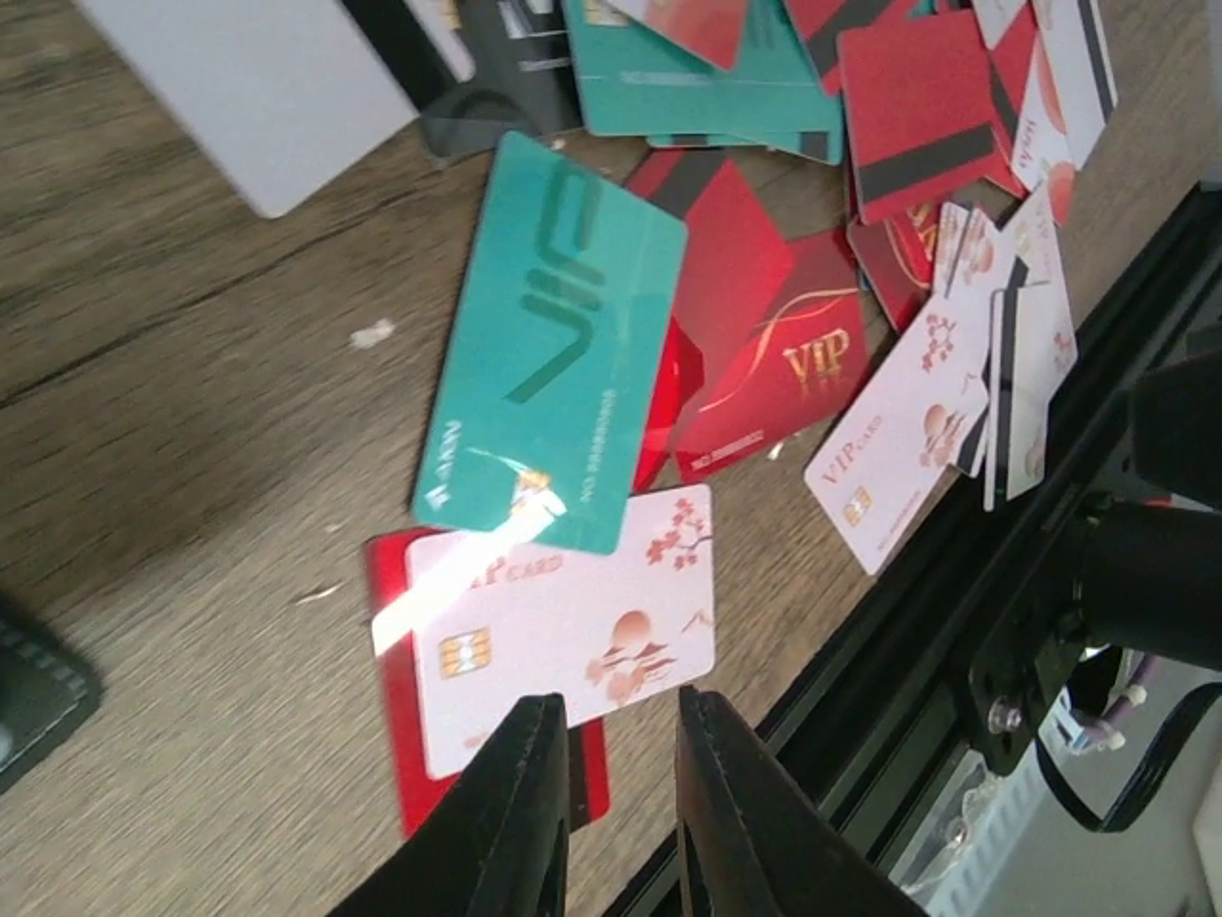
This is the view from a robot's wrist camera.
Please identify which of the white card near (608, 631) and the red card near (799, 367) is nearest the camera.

the white card

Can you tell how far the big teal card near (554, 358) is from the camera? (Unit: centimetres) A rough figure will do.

17 cm

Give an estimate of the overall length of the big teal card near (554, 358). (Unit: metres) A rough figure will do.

0.09 m

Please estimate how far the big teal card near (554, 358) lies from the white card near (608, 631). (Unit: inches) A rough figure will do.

3 in

